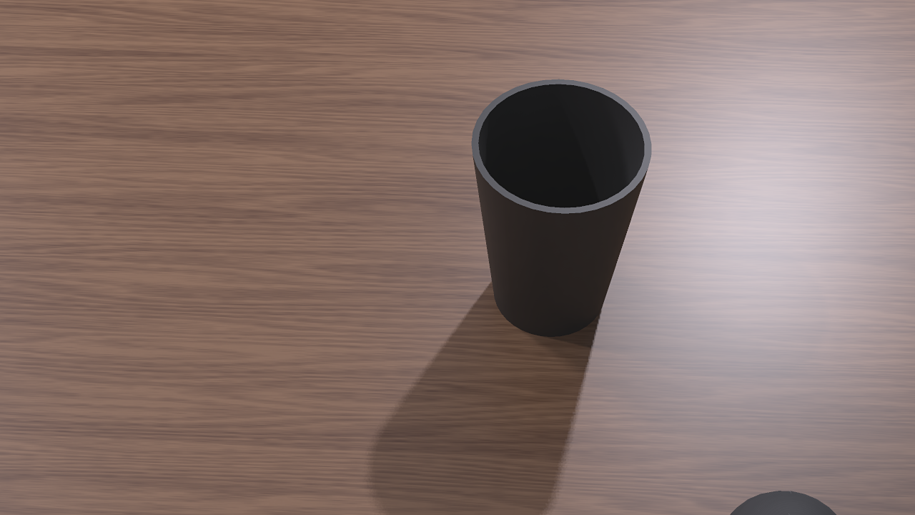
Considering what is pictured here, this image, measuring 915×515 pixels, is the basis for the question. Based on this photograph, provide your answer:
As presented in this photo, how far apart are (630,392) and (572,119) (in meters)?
0.129

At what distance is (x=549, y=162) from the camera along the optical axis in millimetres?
677

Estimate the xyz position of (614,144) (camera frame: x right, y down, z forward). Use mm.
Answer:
(70, -51, 652)

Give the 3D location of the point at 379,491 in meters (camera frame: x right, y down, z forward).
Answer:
(-0.034, 0.103, 0.639)

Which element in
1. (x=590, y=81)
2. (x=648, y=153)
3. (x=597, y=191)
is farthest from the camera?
(x=590, y=81)

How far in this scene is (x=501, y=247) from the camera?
2.105 ft

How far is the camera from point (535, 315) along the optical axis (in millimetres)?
675

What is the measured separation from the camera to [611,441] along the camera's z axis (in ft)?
2.148

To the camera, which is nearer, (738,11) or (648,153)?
(648,153)

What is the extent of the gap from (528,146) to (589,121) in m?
0.031

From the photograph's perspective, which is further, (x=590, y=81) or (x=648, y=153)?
(x=590, y=81)

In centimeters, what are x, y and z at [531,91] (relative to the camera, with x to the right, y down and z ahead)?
(3.3, -7.3, 64.4)

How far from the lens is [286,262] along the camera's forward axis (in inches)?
28.22

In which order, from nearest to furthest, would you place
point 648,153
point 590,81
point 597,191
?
point 648,153, point 597,191, point 590,81

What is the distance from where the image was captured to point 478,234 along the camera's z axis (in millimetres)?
727

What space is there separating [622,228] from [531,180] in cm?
6.8

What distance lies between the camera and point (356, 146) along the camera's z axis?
2.506 ft

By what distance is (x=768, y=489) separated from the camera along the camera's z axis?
2.099ft

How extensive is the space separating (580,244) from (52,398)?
0.254 metres

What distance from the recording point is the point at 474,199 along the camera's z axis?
74.2 cm

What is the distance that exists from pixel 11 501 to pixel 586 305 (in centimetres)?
27.1

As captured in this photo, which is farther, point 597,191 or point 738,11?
point 738,11

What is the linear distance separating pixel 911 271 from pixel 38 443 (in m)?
0.423
